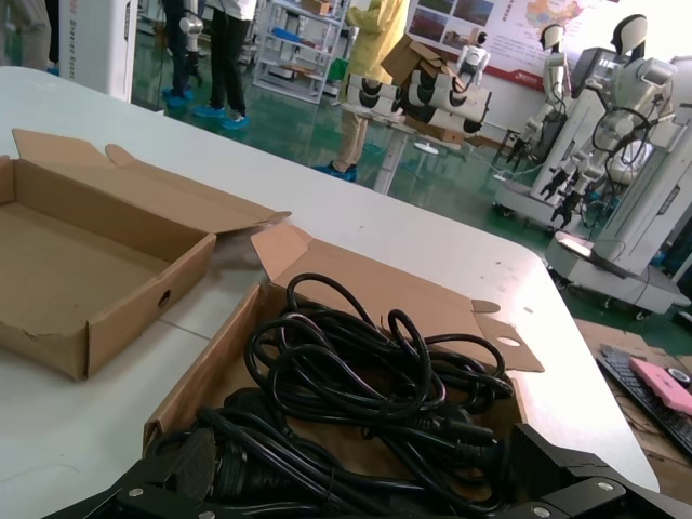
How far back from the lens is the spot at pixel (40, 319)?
Roughly 0.332 metres.
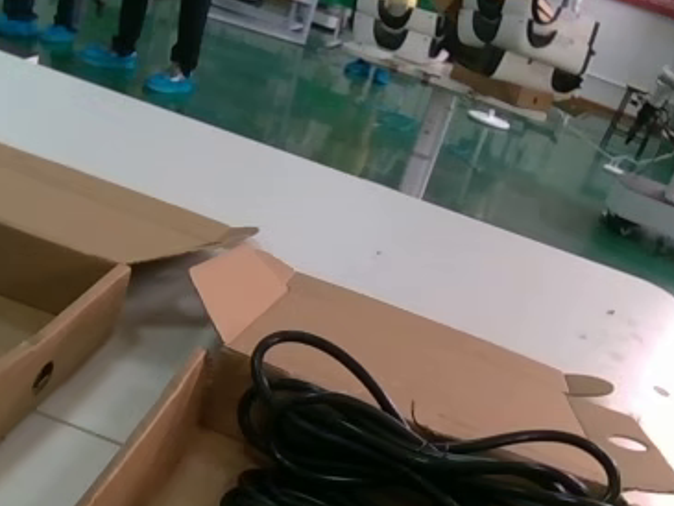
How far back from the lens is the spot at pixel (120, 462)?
Roughly 0.288 metres.
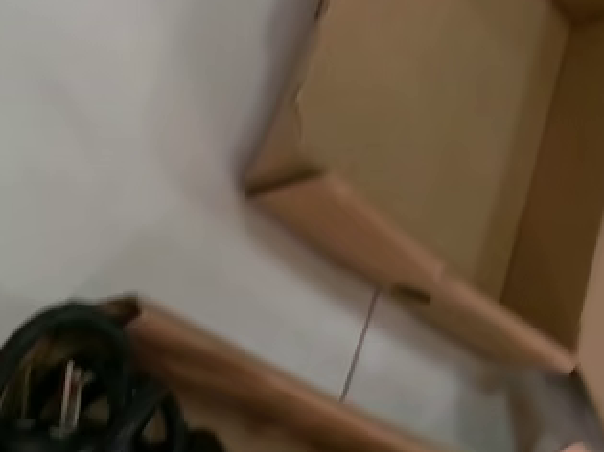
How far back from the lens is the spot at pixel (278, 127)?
Roughly 0.305 metres.
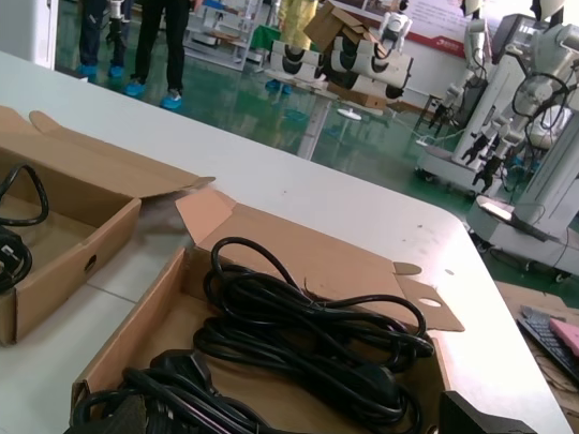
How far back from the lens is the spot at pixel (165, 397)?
Roughly 0.222 metres.
